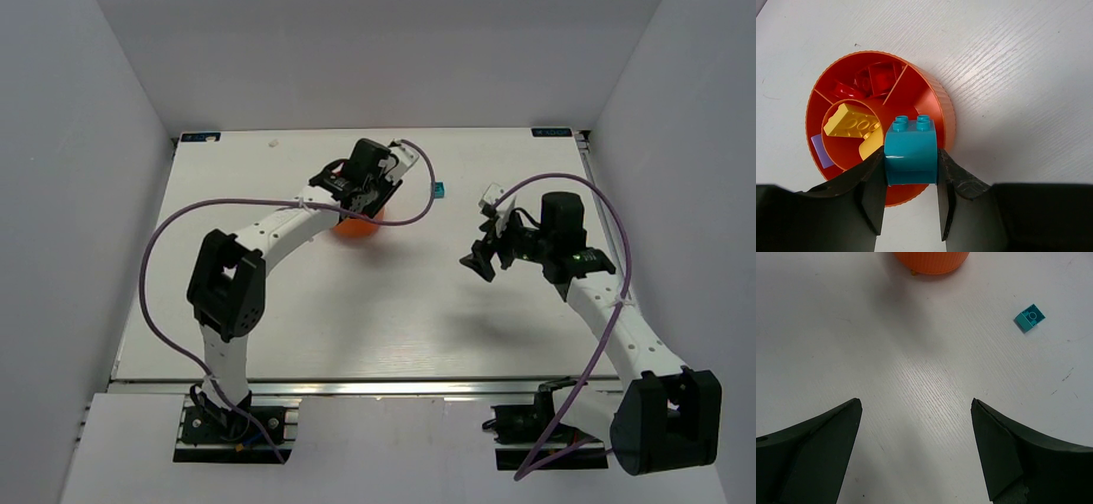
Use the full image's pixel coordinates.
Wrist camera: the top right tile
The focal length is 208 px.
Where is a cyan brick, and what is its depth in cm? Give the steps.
Location: (910, 149)
Opposite edges: (884, 151), (937, 148)
Size in the image = √((937 - 884)² + (151 - 148)²) = 53 px
Physical size ≈ 3.4 cm
Distance = focal length · physical size / size in the image = 208 · 3.4 / 53 = 13.3 cm
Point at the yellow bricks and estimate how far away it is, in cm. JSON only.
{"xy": [851, 122], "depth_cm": 18.2}
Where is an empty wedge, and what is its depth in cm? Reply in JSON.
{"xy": [916, 97], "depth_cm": 22.4}
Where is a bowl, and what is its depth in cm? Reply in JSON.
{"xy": [943, 108], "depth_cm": 17.5}
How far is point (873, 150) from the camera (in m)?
0.176
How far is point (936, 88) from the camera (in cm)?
18.4
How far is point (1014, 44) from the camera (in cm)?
23.1
